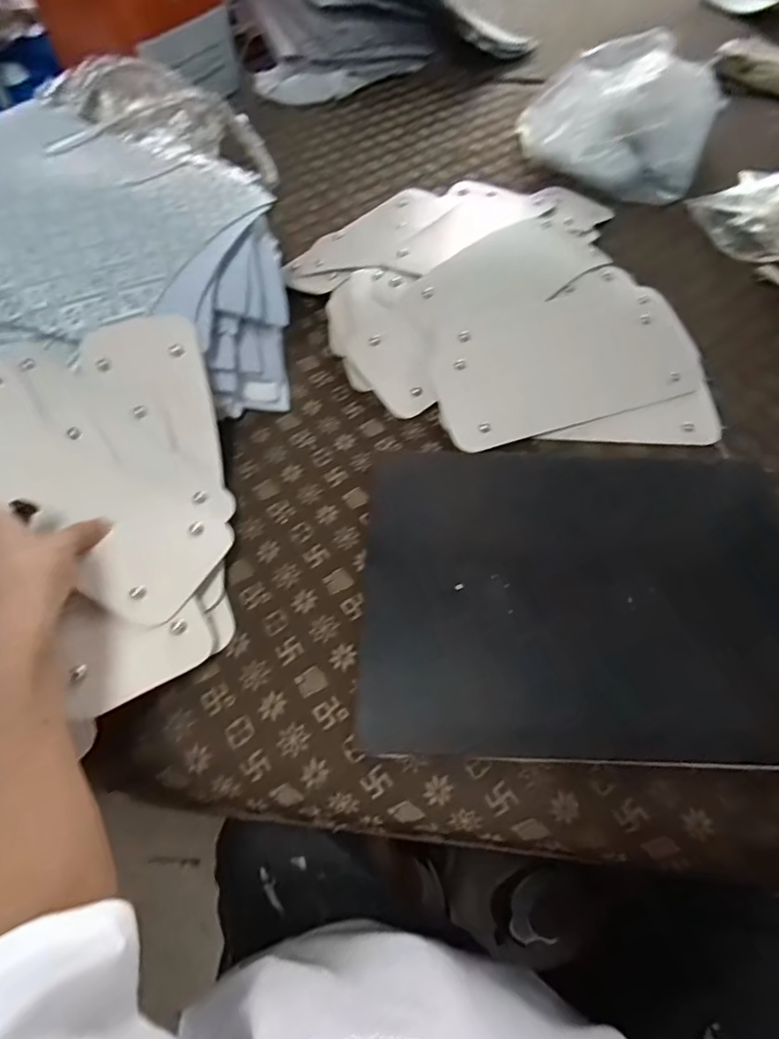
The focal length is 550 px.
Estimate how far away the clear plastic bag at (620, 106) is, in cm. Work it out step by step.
Edges: (522, 111), (691, 186)
Actual size ≈ 28.9 cm
Apparent size = sqrt((691 - 522)^2 + (186 - 111)^2) = 185 px
Depth = focal length * actual size / apparent size = 550 * 28.9 / 185 = 85.9 cm
